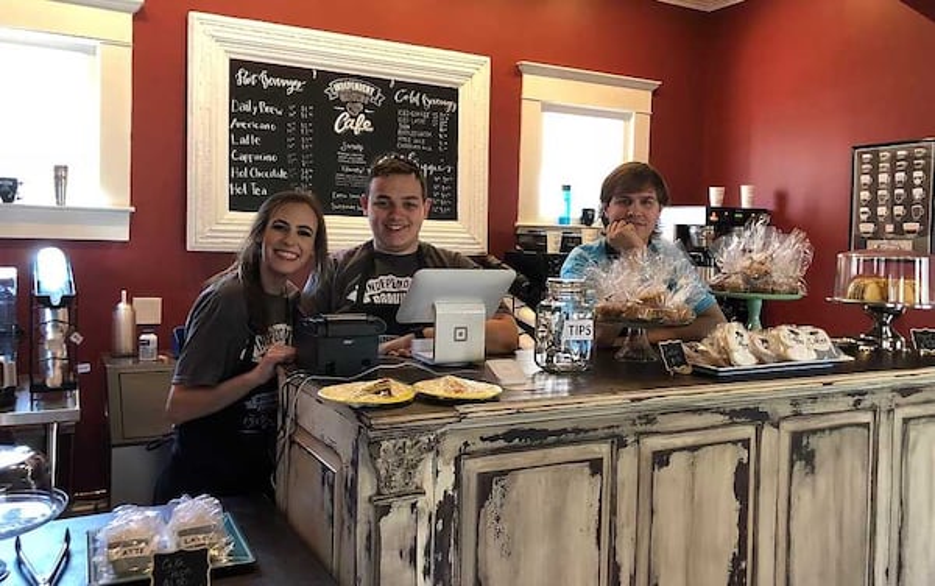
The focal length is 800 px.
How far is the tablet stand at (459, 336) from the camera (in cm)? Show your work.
Endpoints: (457, 300), (457, 364)
Real span ≈ 14.6 cm
Span in pixels = 364 - 300 = 64 px
Distance from the camera = focal length * real span / span in pixels = 800 * 14.6 / 64 = 182.5 cm
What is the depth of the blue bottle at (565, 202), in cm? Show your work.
Endpoints: (565, 184), (564, 225)
Real span ≈ 24.3 cm
Span in pixels = sqrt((565 - 564)^2 + (225 - 184)^2) = 41 px
Distance from the camera = focal length * real span / span in pixels = 800 * 24.3 / 41 = 474.1 cm
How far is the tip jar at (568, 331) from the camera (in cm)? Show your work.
Endpoints: (568, 279), (563, 372)
Real span ≈ 21.9 cm
Span in pixels = sqrt((568 - 563)^2 + (372 - 279)^2) = 93 px
Distance from the camera = focal length * real span / span in pixels = 800 * 21.9 / 93 = 188.4 cm
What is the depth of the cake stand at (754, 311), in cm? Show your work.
Endpoints: (715, 294), (804, 296)
Real span ≈ 26.4 cm
Span in pixels = sqrt((804 - 715)^2 + (296 - 294)^2) = 89 px
Distance from the camera = focal length * real span / span in pixels = 800 * 26.4 / 89 = 237.3 cm
